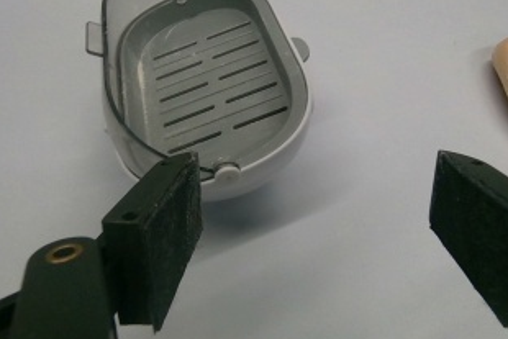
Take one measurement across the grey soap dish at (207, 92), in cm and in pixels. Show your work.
Physical size ≈ 9.2 cm
Opposite edges: (105, 90), (307, 90)
Size in pixels = 307 - 105 = 202 px
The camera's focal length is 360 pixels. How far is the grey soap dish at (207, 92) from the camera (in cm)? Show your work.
Distance = focal length * physical size / size in pixels = 360 * 9.2 / 202 = 16.4 cm
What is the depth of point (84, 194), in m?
0.176
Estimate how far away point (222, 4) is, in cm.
20.4
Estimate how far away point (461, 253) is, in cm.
8.5
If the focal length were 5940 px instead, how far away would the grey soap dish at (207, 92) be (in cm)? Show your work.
Distance = focal length * physical size / size in pixels = 5940 * 9.2 / 202 = 270.5 cm
